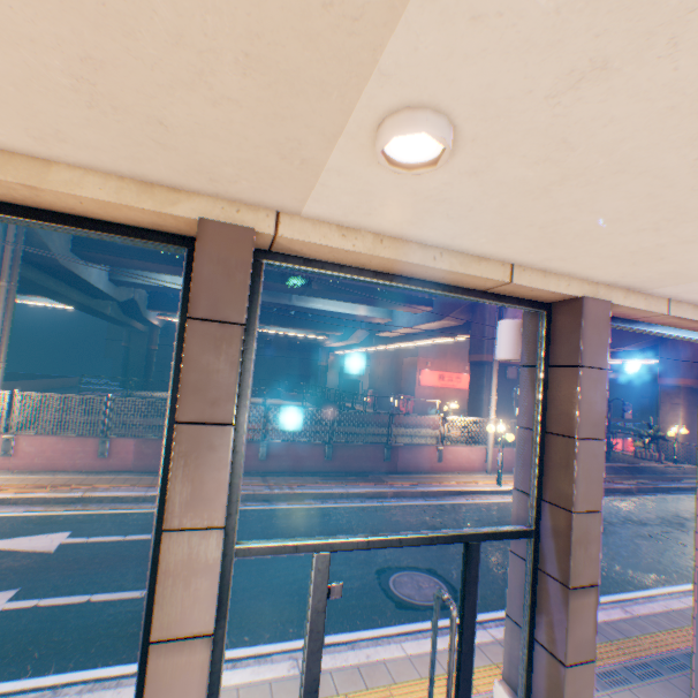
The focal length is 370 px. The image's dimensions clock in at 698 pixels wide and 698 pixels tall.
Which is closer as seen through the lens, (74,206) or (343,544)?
(74,206)

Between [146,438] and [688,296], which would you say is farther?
[146,438]

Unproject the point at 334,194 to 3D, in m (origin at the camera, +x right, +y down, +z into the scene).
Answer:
(-0.08, -0.82, 1.97)

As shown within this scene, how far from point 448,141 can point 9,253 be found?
51.9ft

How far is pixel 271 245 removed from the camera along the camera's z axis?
2417mm

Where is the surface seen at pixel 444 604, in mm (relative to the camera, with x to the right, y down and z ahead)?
(1594, 4291, 6133)

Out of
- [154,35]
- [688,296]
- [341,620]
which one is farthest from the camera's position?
[341,620]

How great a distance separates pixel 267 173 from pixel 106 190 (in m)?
0.89

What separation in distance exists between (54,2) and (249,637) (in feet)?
20.7

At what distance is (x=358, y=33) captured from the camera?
3.44 feet

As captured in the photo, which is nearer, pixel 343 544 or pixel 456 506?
pixel 343 544

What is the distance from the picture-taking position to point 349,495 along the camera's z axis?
36.6 feet

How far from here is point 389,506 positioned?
10744 millimetres

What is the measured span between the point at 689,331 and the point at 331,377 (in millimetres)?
43225

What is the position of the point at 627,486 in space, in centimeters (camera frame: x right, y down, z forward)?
(1133, 562, 1498)

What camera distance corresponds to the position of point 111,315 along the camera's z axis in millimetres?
26620

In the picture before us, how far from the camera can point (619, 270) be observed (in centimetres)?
273

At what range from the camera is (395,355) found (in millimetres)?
40200

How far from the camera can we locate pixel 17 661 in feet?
13.9

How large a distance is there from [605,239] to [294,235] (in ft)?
6.15

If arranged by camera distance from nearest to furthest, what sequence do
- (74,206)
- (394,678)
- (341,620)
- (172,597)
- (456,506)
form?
(172,597), (74,206), (394,678), (341,620), (456,506)

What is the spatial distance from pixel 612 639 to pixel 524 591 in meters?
3.85

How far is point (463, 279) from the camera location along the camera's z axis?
2791 millimetres
